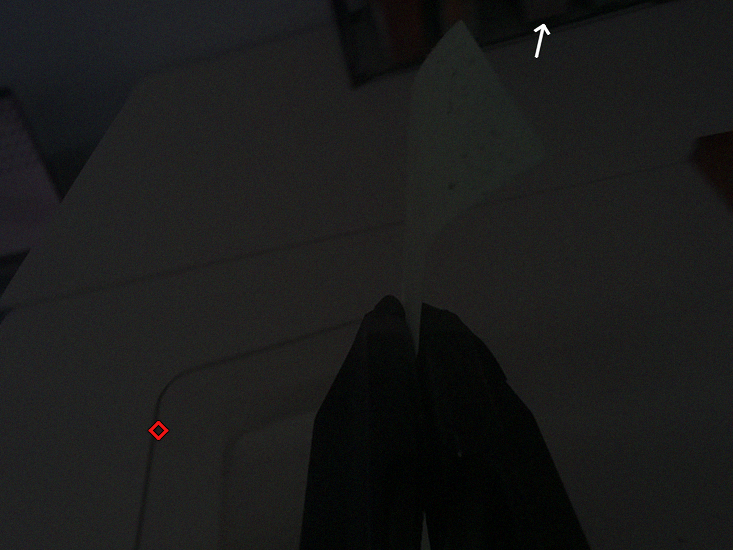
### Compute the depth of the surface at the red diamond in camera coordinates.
The surface at the red diamond sits about 22.9 cm away.

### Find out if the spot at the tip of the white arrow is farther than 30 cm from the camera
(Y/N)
Y.

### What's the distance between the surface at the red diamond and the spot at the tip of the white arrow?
46.4 cm or so.

